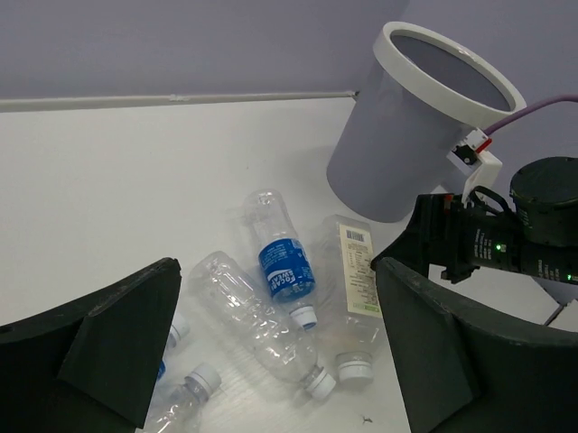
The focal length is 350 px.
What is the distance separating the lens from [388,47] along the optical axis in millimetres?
499

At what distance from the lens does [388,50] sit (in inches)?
19.63

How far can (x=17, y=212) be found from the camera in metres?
0.438

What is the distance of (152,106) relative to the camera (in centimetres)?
66.2

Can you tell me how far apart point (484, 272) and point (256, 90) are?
0.637 meters

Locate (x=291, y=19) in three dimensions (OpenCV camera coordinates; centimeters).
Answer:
(-0.1, -42.2, 73.2)

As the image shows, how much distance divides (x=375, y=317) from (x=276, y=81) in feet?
2.083

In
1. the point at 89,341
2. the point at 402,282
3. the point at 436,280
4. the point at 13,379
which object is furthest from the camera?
the point at 436,280

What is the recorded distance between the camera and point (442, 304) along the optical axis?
0.088 m

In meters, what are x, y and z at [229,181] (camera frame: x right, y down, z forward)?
(-0.105, -0.068, 0.602)

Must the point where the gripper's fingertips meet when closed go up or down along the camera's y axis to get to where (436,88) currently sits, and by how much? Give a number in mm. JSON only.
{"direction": "up", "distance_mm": 191}

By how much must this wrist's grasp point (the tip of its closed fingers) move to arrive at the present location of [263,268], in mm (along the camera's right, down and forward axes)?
(-32, 47, 326)

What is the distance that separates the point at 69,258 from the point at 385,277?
1.383 ft

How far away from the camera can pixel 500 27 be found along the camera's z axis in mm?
721

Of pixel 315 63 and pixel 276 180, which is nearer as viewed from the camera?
pixel 276 180

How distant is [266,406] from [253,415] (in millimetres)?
18

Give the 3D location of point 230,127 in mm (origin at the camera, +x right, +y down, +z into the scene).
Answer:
(-121, -187, 703)

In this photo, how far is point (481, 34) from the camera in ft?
2.473

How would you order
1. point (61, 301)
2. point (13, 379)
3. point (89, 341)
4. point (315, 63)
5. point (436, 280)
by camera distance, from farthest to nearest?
point (315, 63) → point (436, 280) → point (61, 301) → point (89, 341) → point (13, 379)

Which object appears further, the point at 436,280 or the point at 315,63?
the point at 315,63

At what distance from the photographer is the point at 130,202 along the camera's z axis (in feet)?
1.661

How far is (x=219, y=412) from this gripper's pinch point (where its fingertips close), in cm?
29.9

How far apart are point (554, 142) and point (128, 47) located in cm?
82.6

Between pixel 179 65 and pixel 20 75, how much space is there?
0.258 meters

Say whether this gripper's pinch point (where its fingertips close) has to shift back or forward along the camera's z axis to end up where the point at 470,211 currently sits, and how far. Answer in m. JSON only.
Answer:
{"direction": "forward", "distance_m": 0.213}

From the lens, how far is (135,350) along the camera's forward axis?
0.106m

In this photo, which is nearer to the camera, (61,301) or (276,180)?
(61,301)
